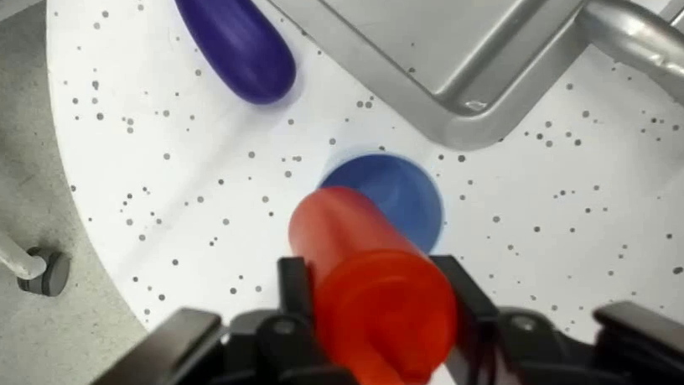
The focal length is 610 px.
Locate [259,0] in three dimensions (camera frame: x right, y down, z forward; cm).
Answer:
(-3.7, -8.5, 27.5)

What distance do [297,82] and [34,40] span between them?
651mm

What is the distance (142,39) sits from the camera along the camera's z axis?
272 mm

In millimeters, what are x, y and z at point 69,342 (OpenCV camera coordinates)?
(-395, 218, 845)

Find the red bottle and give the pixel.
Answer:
(375, 283)

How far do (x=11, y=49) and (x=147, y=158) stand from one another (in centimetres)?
63.6

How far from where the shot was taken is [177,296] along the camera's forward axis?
0.953ft

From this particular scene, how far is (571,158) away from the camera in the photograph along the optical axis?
0.961 feet

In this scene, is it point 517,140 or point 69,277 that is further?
point 69,277

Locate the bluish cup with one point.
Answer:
[403, 194]

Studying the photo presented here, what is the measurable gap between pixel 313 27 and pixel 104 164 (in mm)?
115

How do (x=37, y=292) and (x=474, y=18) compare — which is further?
(x=37, y=292)

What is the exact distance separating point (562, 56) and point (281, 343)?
215mm

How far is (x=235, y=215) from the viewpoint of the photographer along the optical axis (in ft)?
0.939

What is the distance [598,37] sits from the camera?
26.1cm

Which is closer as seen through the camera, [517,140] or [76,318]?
[517,140]

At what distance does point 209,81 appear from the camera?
27.7cm

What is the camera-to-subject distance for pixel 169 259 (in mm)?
288

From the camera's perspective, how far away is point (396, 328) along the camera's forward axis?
14.2cm
